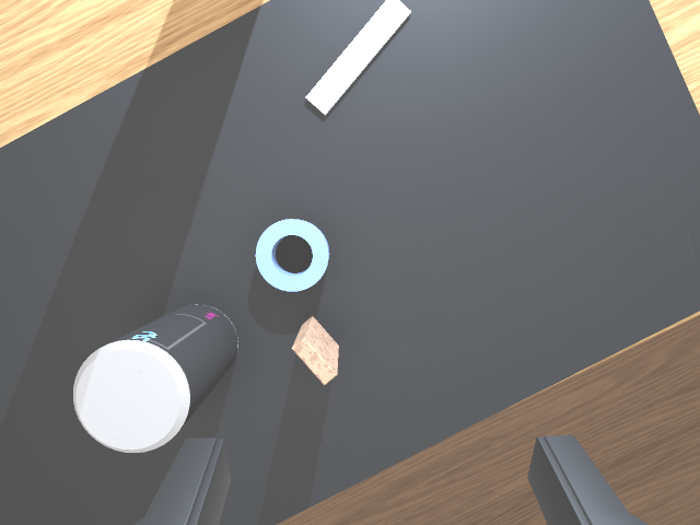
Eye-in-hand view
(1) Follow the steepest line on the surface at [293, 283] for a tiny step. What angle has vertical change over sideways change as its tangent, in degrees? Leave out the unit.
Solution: 0
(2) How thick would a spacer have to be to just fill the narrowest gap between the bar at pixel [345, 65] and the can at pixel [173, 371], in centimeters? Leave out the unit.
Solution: 18.0
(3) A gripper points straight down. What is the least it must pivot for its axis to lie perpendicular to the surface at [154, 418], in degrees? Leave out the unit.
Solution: 0
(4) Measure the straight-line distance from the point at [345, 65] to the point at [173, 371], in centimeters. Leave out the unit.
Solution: 25.6
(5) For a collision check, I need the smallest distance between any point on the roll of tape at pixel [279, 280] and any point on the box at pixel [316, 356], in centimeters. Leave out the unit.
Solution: 2.5
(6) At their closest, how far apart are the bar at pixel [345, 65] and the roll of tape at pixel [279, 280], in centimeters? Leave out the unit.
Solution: 8.6
